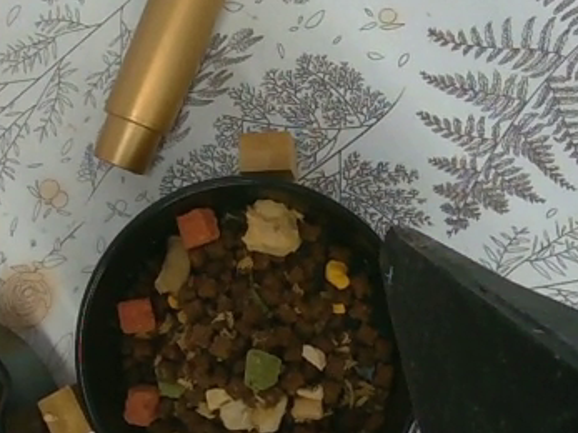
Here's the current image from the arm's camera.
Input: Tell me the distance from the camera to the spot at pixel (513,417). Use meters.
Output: Close to 0.100 m.
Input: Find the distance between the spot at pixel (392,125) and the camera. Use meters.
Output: 0.322 m, roughly.
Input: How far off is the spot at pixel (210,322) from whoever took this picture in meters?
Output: It's 0.270 m away.
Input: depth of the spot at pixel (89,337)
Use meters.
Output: 0.272 m or so.
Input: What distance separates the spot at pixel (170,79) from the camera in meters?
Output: 0.308 m from the camera.
